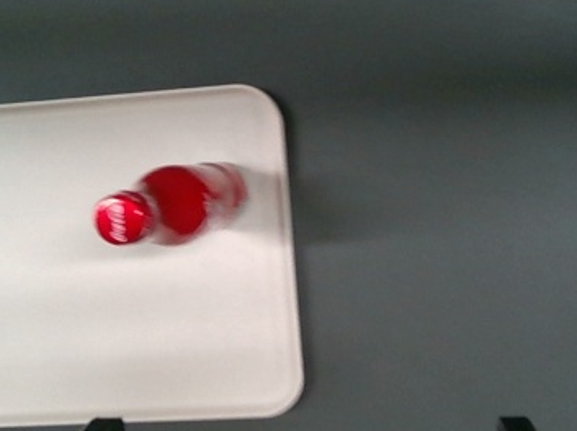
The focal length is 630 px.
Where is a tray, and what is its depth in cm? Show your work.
Pixel: (0, 317)
Opposite edges: (51, 102), (78, 421)
Span in the image = sqrt((78 - 51)**2 + (421 - 102)**2) = 320 px
Physical span ~ 26.5 cm
Distance = focal length * physical span / span in the image = 630 * 26.5 / 320 = 52.2 cm
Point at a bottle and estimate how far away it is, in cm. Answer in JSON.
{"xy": [178, 203], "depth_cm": 36.3}
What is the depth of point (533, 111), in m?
0.487
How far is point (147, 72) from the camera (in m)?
0.498
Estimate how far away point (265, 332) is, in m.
0.511
